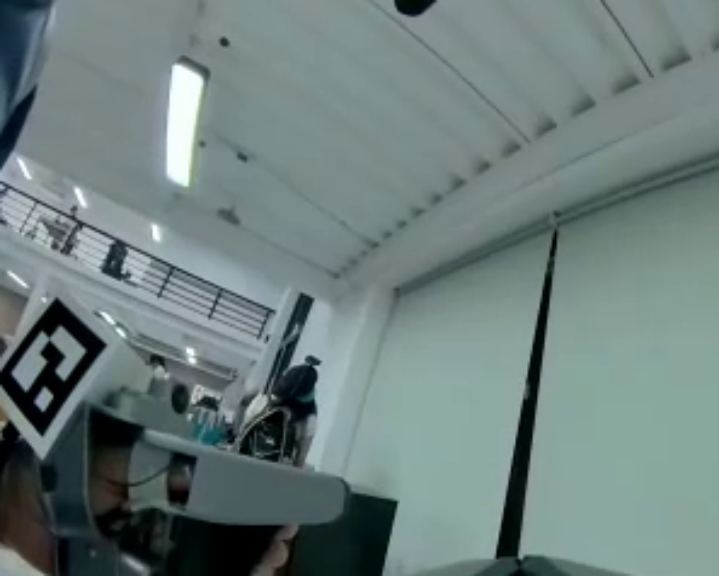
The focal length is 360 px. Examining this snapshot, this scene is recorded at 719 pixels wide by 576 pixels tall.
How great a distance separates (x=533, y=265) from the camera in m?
1.74

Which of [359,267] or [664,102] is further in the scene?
[359,267]

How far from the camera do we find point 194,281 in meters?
8.68

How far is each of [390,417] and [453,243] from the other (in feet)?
4.00

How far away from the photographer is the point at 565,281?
1.50 metres

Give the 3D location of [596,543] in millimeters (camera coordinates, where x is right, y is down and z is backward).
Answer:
(682, 800, -783)

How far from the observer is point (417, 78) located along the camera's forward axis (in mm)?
1841

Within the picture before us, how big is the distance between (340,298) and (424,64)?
8.694 feet

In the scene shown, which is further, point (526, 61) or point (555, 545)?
point (526, 61)

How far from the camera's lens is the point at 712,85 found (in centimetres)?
89.6

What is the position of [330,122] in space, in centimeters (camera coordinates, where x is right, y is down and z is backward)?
(-21.6, -99.2, -233.8)

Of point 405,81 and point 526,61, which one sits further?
point 405,81

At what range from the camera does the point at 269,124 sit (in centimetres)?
254.1

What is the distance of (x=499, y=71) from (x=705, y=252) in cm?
124.1

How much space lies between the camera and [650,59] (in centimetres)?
113.9

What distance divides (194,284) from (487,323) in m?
8.04

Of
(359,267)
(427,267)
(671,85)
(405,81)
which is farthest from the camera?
(359,267)

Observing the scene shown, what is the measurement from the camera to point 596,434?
98.5 centimetres

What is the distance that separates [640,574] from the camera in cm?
60.1

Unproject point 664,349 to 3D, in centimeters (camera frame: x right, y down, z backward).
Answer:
(96.3, 16.0, -88.7)

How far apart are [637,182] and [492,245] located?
0.98 meters

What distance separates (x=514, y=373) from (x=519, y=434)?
29.6 centimetres

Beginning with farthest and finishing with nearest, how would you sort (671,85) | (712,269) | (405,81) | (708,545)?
(405,81) → (671,85) → (712,269) → (708,545)
